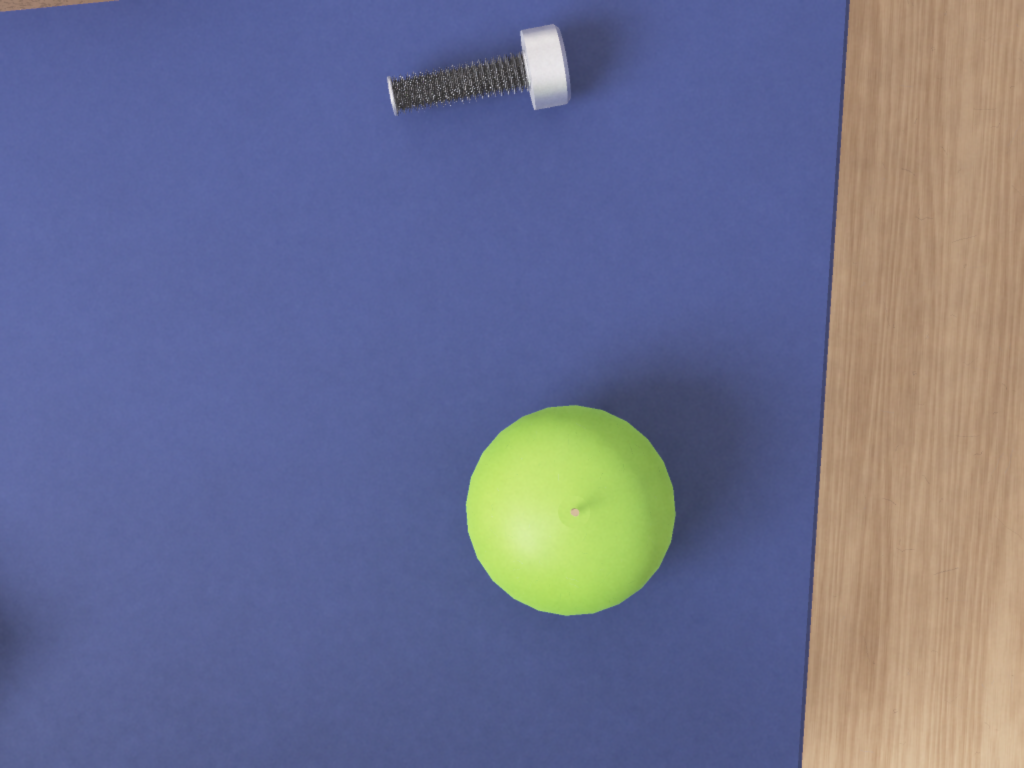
Looking at this photo, what's the depth of the spot at 257,409? [cm] Number only.
=> 47.9
Where along the depth axis is the bolt seen at 524,70, counting from the camera? [cm] Number only.
=> 46.7
What distance separates the spot at 434,416 from the bolt seen at 524,70? [cm] Number only.
=> 13.7
Compare the spot at 434,416 with the spot at 590,469: which one is closer to the camera?
=> spot at 590,469
